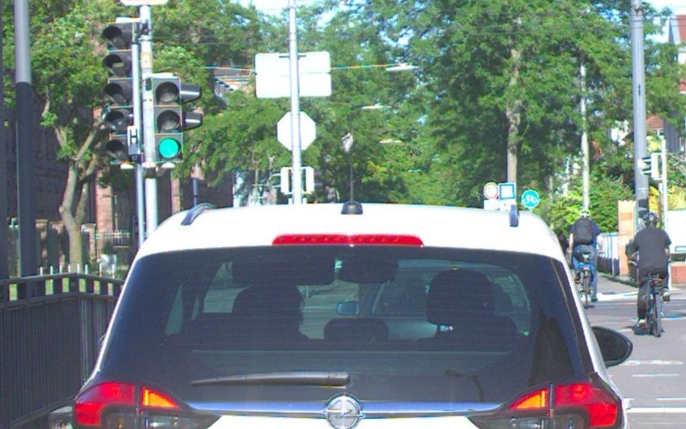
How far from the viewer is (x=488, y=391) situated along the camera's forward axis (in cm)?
766

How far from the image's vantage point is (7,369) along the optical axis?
15.1 meters

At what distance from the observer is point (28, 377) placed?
15.7 meters

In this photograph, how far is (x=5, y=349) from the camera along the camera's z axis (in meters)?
15.0
